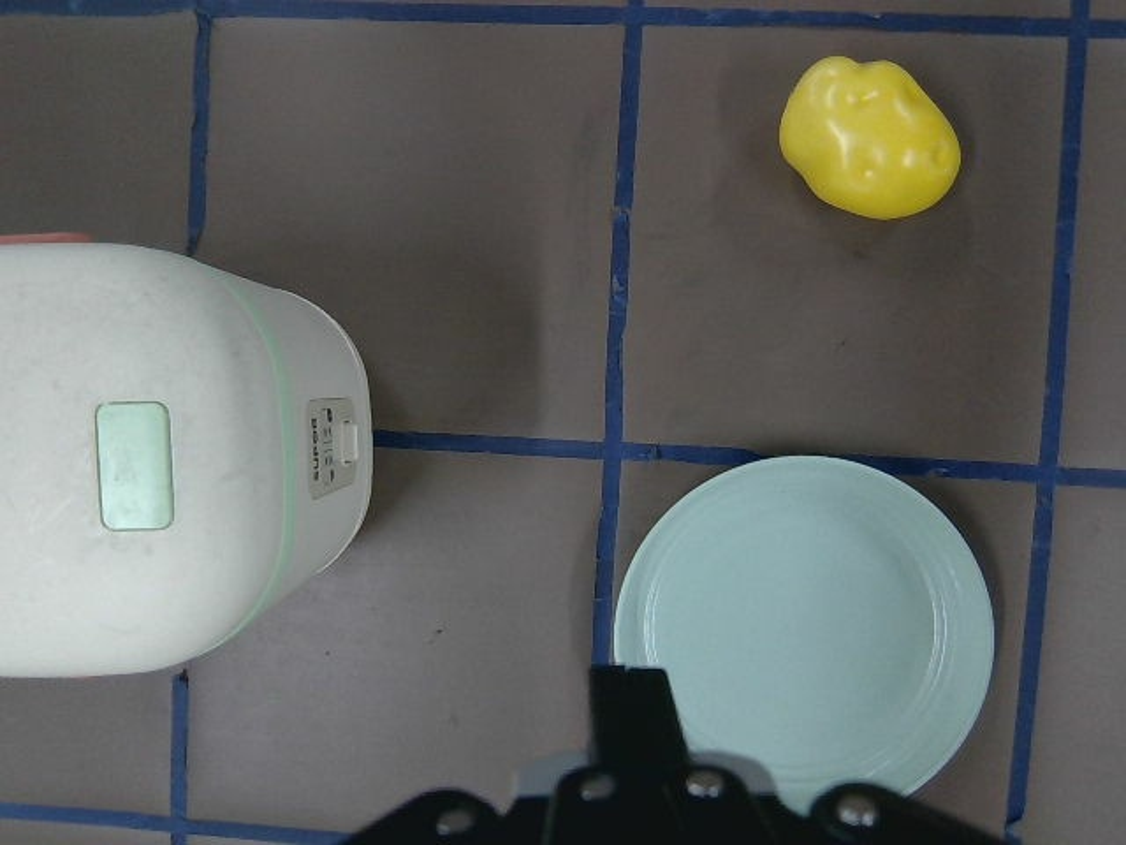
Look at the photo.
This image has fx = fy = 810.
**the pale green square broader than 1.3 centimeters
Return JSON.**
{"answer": true}

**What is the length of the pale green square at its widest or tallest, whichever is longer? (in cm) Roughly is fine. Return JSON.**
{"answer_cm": 5}

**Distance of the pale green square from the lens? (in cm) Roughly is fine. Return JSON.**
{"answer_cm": 29}

